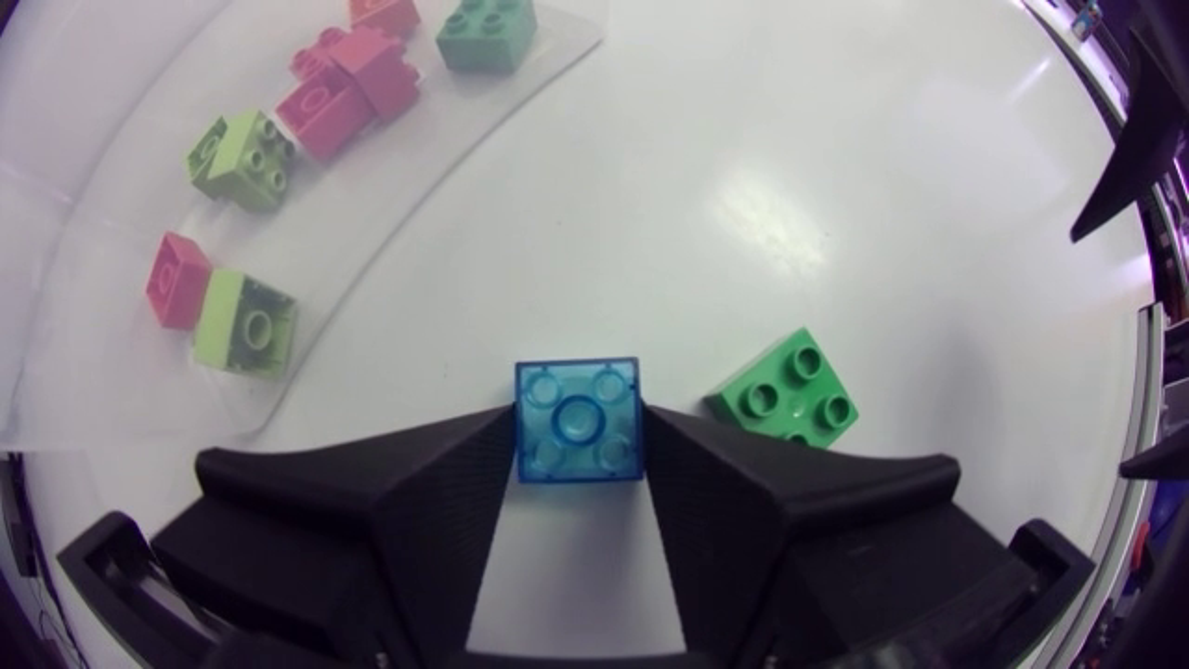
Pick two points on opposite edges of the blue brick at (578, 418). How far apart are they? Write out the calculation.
Actual size ≈ 2.8 cm
Endpoints: (576, 361), (581, 480)
Size in the image = √((581 − 576)² + (480 − 361)²) = 119 px
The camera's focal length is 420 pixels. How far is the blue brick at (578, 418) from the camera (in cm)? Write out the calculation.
Depth = focal length × actual size / size in the image = 420 × 2.8 / 119 = 9.9 cm
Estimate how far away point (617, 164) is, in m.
0.140
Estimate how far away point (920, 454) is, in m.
0.106
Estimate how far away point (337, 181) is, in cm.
14.6
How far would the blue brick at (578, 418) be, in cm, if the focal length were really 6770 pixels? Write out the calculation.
Depth = focal length × actual size / size in the image = 6770 × 2.8 / 119 = 159.3 cm
